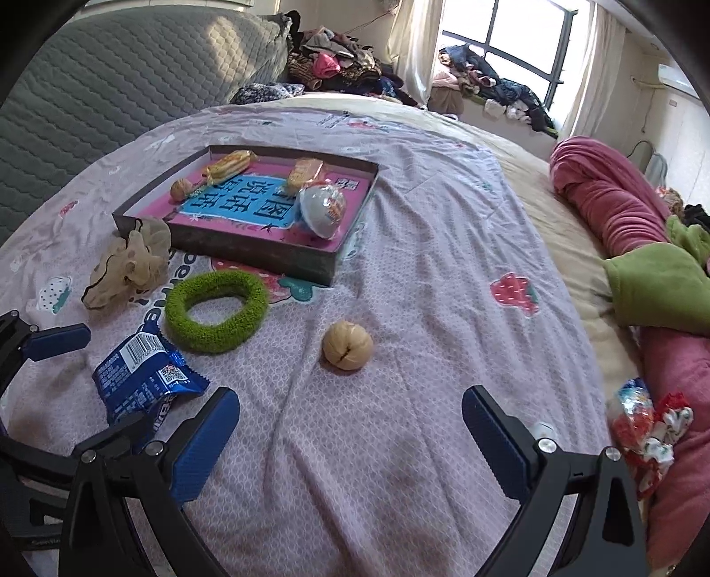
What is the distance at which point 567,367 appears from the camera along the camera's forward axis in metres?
0.19

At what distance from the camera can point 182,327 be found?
0.505 feet

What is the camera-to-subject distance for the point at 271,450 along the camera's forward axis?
0.428 ft

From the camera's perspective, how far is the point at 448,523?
10.8 cm

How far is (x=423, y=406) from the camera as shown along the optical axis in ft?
0.53

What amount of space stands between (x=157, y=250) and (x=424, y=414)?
244mm

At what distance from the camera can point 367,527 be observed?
0.11 meters

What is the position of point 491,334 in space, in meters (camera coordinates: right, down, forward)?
(0.116, 0.020, 0.207)

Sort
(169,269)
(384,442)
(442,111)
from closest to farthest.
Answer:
(384,442) → (169,269) → (442,111)

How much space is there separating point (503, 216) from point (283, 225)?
1.093 feet

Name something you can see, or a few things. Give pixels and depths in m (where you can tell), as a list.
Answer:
- walnut (347,345): 0.166 m
- pink blanket (608,195)

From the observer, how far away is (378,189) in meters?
0.35

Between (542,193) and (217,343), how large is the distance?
2.586 feet

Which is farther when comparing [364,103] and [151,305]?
[364,103]

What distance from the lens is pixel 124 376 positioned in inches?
4.66

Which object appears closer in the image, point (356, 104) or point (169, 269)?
point (169, 269)

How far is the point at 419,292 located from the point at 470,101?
271.9cm

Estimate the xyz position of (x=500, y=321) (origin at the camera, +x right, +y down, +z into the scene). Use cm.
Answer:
(13.3, 1.0, 21.9)
